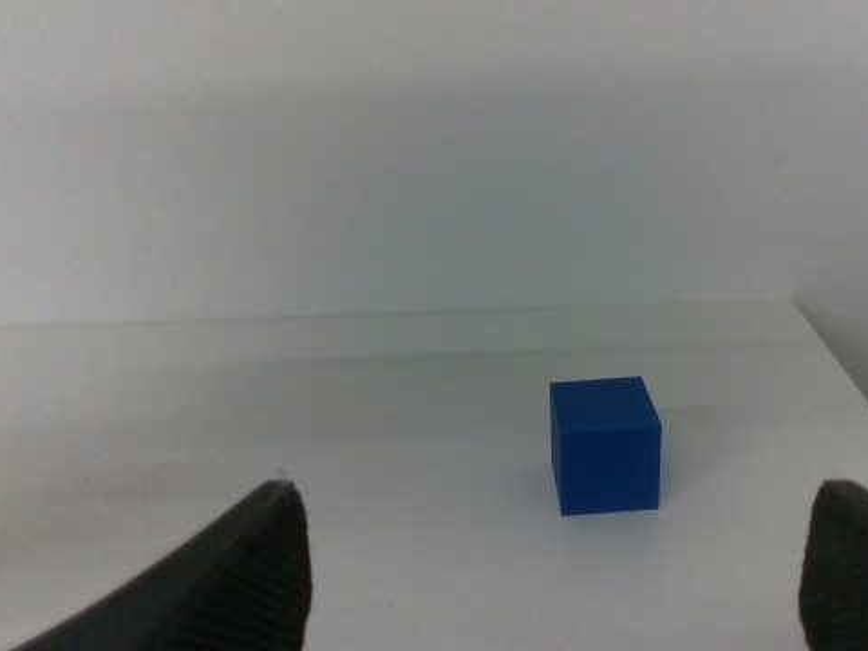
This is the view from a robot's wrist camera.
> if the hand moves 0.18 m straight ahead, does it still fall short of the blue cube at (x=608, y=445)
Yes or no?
Yes
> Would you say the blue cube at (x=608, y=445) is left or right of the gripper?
Right
